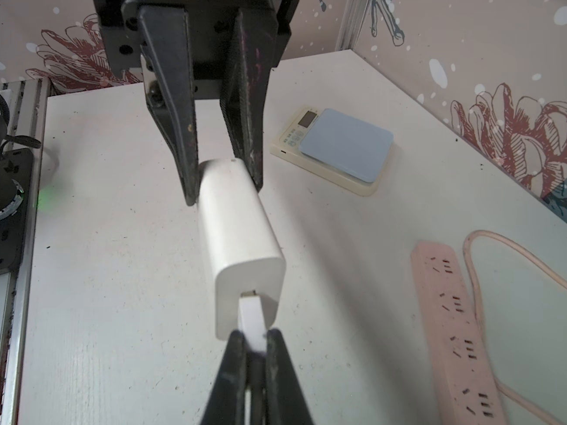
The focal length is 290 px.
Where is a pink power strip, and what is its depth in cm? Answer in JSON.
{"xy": [464, 378], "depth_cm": 27.0}
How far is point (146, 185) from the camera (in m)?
0.434
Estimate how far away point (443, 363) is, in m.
0.279
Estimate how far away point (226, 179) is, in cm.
12.9
